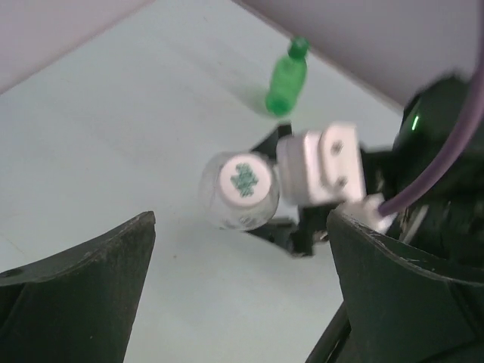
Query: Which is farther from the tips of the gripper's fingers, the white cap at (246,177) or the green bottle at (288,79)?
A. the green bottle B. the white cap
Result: A.
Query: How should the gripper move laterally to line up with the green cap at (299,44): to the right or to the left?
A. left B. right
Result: B.
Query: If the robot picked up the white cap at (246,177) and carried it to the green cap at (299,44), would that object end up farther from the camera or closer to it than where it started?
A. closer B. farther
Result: B.
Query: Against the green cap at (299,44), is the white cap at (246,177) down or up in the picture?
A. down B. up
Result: A.
